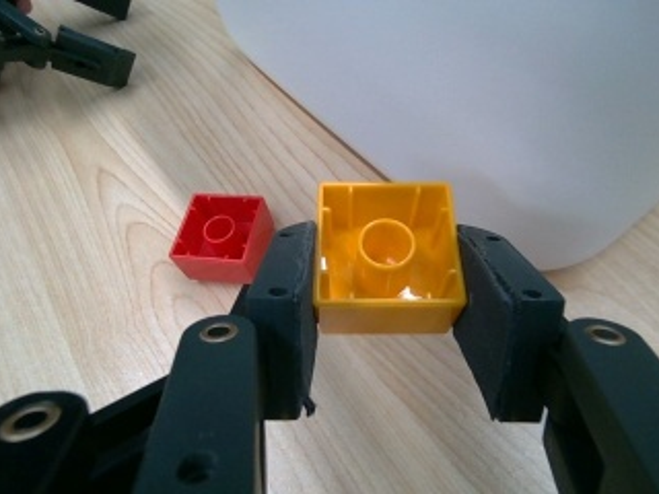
<question>Does the camera see the white bin located at (532, 114) at a greater distance than the red brick located at (221, 235)? Yes or no?</question>
<answer>no</answer>
<question>Which one is less deep in the scene, the spot at (571, 274) or the spot at (36, 77)?</question>
<answer>spot at (571, 274)</answer>
<question>What's the straight distance from the red brick located at (221, 235) over to the spot at (464, 42) (cm)?</question>
<answer>12.2</answer>
